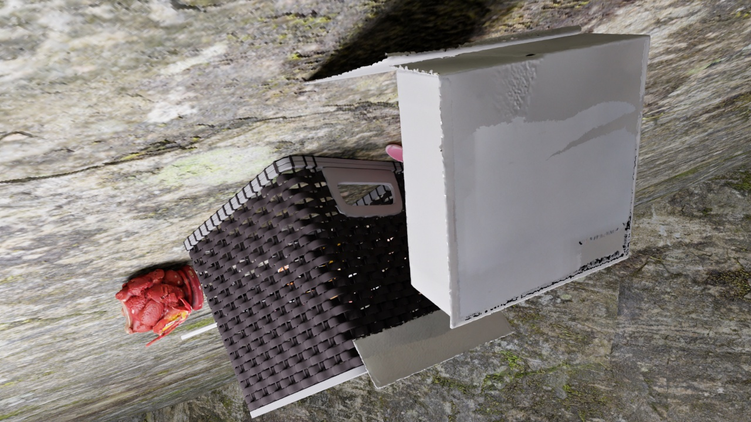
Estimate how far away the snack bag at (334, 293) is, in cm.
122.4
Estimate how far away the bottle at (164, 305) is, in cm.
77.3
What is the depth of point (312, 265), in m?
0.993
